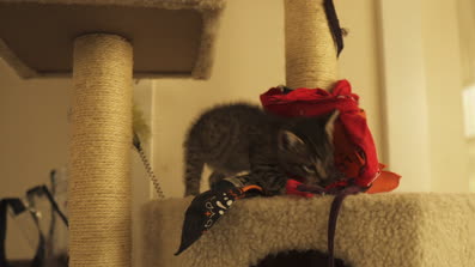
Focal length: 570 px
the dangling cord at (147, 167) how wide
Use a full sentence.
The physical width of the dangling cord at (147, 167) comes out to 0.010 meters.
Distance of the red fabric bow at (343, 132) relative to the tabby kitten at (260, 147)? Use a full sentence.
The distance from the tabby kitten at (260, 147) to the red fabric bow at (343, 132) is 0.117 meters.
